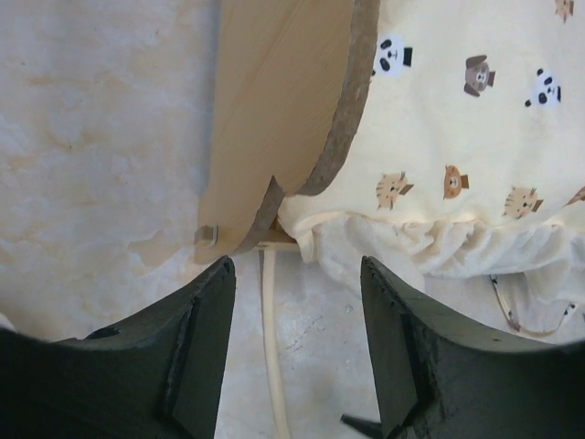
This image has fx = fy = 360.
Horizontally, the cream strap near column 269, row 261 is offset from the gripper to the left.
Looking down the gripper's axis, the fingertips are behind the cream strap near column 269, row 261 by 10.9cm.
